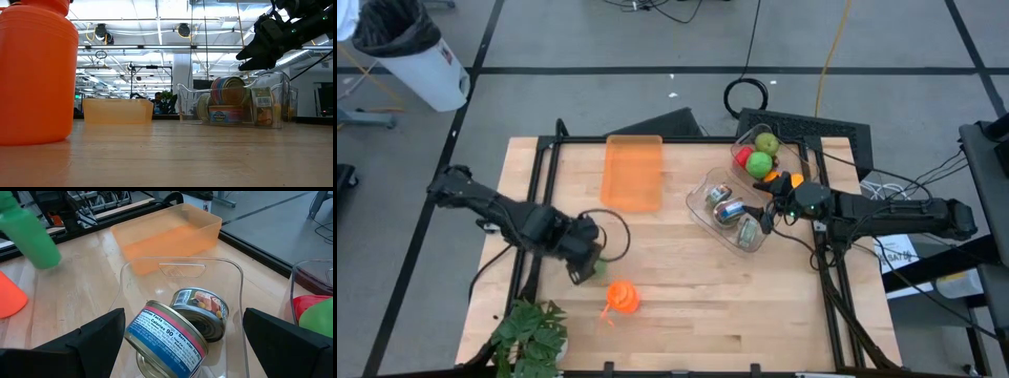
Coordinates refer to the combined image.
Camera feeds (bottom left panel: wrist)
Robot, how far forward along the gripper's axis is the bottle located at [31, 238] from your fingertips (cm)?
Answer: That'd be 30.3 centimeters.
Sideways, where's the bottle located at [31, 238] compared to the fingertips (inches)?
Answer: Looks like 12.9 inches left.
